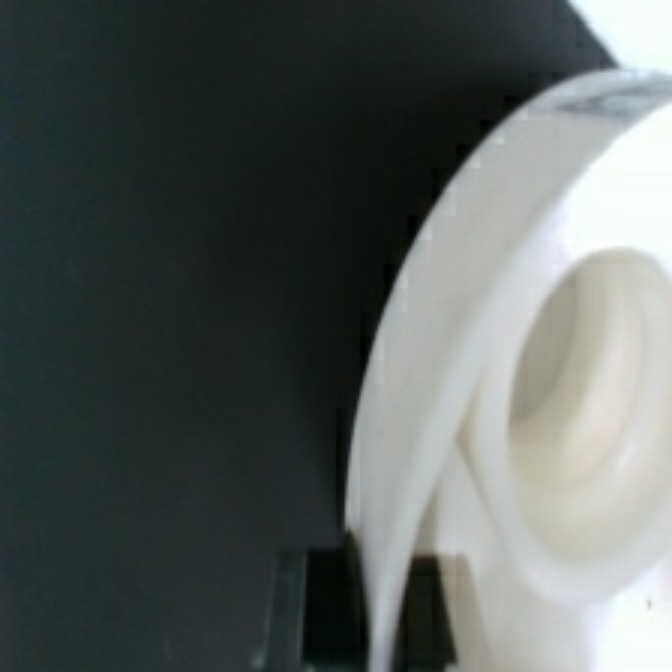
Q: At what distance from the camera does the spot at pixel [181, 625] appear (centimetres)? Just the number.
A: 12.0
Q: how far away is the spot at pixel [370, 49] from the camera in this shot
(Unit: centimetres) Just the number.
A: 10.2
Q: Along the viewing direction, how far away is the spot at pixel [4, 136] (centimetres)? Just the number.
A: 9.8
